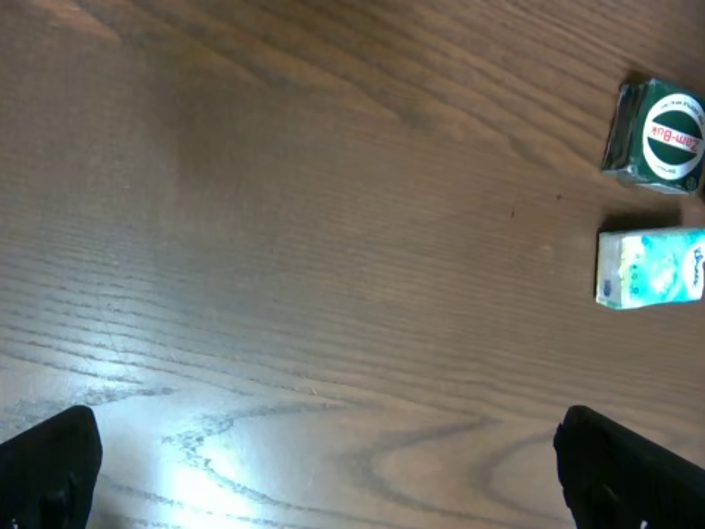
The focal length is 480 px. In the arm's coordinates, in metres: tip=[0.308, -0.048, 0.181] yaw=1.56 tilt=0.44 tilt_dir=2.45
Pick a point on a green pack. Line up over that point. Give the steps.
Green pack: at (664, 118)
Where the gripper would land: (227, 286)
Gap right in the picture: about 0.283 m
Gap up in the picture: about 0.108 m
Picture right, in the arm's axes = (cos(yaw), sin(yaw)) = (cos(1.56), sin(1.56)) = (0.011, 1.000)
Picture up, in the arm's axes = (-sin(yaw), cos(yaw)) = (-1.000, 0.011)
Move = gap right * picture right + gap up * picture up = 0.283 * (0.011, 1.000) + 0.108 * (-1.000, 0.011) = (-0.105, 0.284) m
Goal = tip + move = (0.308, -0.048) + (-0.105, 0.284) = (0.203, 0.236) m
Length of the move = sqrt((-0.105)^2 + 0.284^2) = 0.303 m
Lined up before the move (within 0.02 m)? 0.303 >= 0.02, so no
